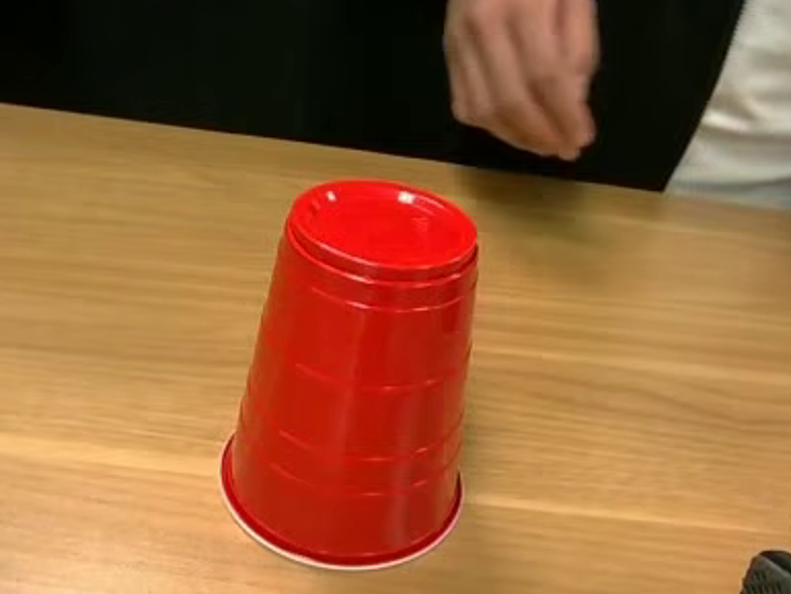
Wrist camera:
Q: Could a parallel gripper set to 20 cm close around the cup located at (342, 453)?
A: Yes.
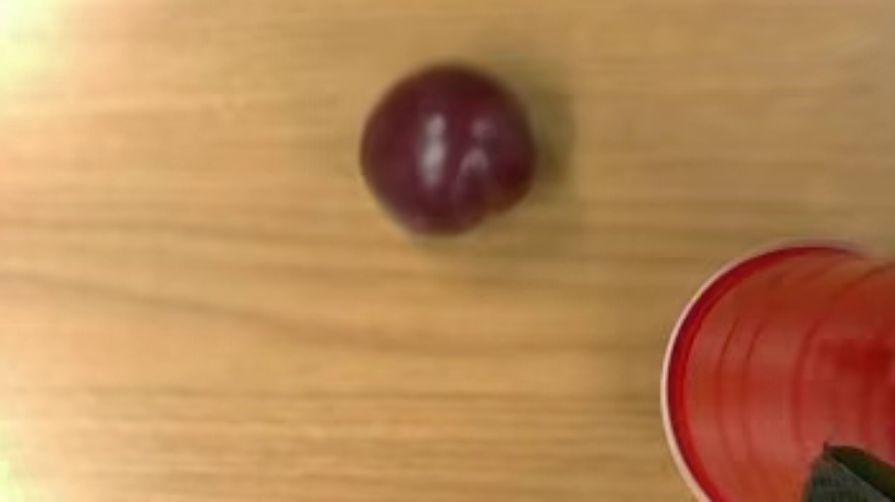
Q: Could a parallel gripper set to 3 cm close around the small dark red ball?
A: No.
